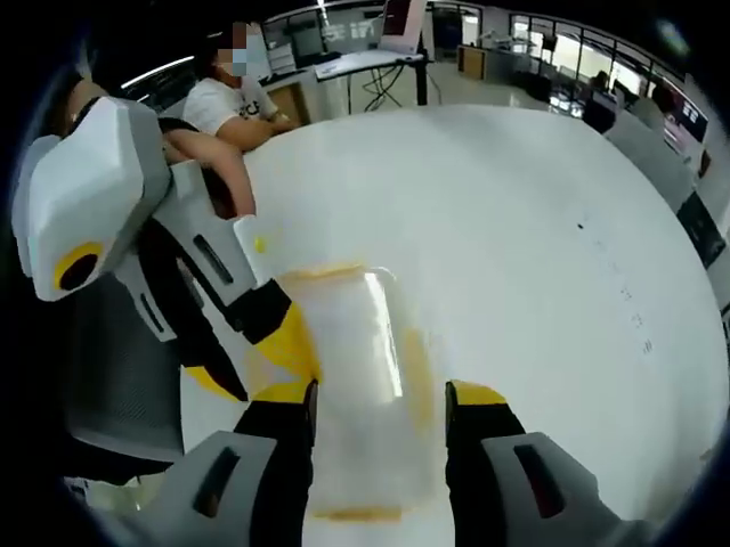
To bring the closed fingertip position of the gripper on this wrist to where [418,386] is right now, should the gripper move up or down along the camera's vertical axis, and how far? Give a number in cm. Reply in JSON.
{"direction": "down", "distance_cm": 4.0}

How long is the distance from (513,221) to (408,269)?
162 mm

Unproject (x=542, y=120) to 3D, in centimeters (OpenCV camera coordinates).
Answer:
(50.5, -47.2, 47.7)

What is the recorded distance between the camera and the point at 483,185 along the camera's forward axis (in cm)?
32.0

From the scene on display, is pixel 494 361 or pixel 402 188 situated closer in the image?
pixel 494 361

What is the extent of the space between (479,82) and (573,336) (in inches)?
179.90

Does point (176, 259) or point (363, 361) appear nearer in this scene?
point (176, 259)

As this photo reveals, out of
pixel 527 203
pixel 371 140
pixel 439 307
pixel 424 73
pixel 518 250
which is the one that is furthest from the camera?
pixel 424 73

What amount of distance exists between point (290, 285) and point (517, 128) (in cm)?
60.8

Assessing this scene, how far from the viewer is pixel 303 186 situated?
1.207 ft

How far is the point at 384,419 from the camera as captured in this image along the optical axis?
18.1cm

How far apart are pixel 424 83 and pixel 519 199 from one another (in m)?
0.62

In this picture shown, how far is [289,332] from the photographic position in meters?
0.11

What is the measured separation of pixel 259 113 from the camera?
69.0cm

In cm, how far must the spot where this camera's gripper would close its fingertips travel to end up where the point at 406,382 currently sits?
8.0

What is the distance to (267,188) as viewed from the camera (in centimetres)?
38.5

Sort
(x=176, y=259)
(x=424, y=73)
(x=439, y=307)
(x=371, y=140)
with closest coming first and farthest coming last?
(x=176, y=259), (x=439, y=307), (x=371, y=140), (x=424, y=73)

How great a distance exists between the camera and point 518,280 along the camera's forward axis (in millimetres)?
232

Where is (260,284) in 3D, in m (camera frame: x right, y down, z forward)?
(-0.049, 0.003, 0.097)

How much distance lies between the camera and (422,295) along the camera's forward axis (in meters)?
0.24

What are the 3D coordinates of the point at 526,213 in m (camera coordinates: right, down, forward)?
(0.212, -0.089, 0.282)

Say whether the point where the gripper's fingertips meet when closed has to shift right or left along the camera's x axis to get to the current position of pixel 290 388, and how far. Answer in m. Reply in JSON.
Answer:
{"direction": "left", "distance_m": 0.049}

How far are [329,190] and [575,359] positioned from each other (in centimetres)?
39.3

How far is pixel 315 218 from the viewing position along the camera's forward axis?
319mm

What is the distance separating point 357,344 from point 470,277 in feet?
0.44

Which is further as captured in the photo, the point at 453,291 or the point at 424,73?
the point at 424,73

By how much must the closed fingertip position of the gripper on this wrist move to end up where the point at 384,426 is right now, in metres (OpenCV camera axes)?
(-0.002, 0.072, 0.050)
